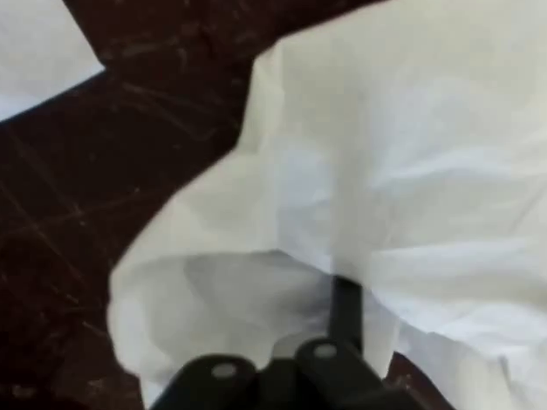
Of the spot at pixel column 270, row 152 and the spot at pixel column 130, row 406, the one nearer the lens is the spot at pixel column 270, row 152.
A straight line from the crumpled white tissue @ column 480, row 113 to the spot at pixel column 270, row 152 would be 45 mm long.
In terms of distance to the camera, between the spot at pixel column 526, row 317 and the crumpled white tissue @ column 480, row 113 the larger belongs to the spot at pixel column 526, row 317.
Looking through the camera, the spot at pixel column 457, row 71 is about 127 mm away.
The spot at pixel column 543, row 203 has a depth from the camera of 138 mm.
